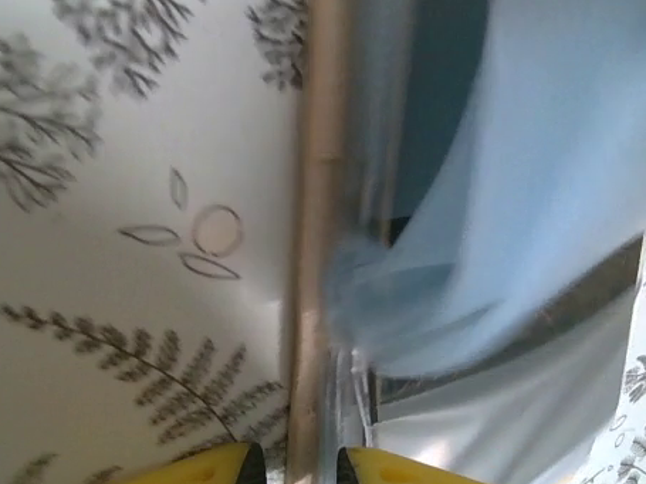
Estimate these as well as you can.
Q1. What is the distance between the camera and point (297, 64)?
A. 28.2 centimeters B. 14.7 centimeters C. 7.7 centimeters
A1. C.

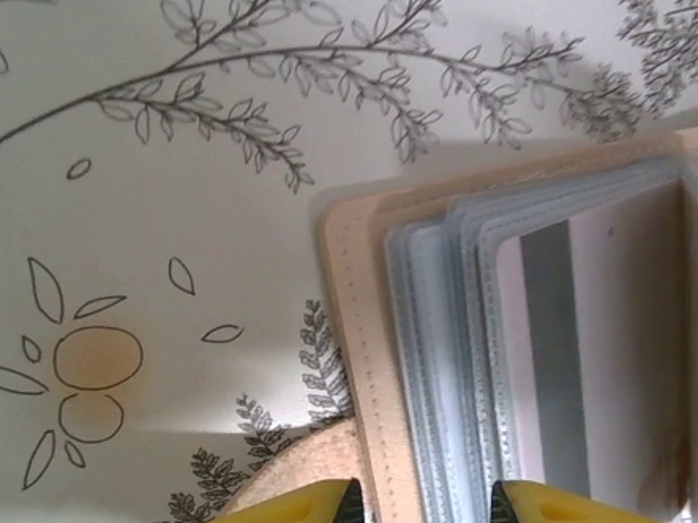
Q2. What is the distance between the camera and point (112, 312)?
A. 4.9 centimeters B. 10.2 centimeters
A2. B.

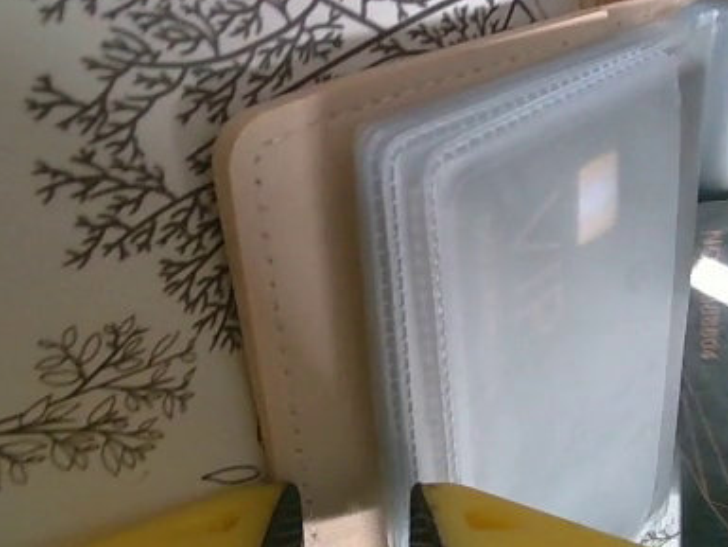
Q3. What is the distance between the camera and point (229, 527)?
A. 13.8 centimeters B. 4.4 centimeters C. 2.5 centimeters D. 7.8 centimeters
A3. D.

